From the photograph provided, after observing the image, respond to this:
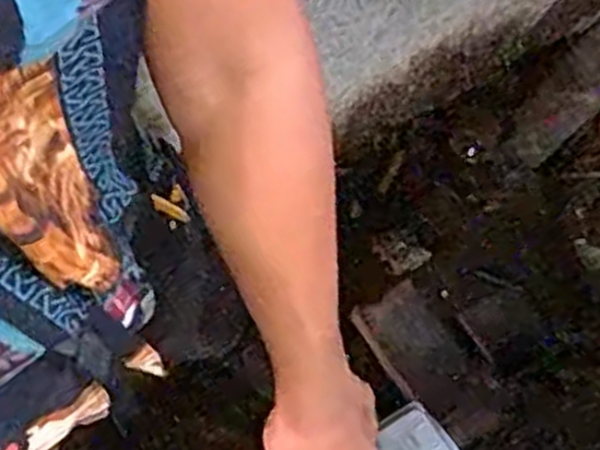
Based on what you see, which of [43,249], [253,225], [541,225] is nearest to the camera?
[43,249]

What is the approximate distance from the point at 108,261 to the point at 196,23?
113 mm

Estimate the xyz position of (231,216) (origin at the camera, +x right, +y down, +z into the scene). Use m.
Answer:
(-0.036, -0.004, 0.437)

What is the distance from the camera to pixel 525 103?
1505 millimetres

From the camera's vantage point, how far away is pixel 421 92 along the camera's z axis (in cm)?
145.0

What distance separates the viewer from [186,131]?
16.03 inches

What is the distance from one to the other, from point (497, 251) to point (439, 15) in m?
0.403

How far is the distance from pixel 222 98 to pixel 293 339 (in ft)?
0.522

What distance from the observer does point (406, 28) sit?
1269 mm

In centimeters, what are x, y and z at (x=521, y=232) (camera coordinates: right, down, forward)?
(36.6, 1.2, 145.3)

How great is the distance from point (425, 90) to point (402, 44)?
167 millimetres

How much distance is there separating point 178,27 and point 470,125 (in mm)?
1179

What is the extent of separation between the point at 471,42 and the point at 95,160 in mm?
1113

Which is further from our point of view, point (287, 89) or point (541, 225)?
point (541, 225)

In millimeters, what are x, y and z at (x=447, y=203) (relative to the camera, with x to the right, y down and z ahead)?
(245, -36, 1456)

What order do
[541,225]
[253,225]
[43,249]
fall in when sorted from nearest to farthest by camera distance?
[43,249] < [253,225] < [541,225]

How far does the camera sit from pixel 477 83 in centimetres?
148.5

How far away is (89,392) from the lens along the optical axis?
0.491 meters

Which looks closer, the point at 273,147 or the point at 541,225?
the point at 273,147

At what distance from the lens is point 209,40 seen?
1.194 feet

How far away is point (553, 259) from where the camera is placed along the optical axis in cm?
144.9

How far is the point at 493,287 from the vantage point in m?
1.421
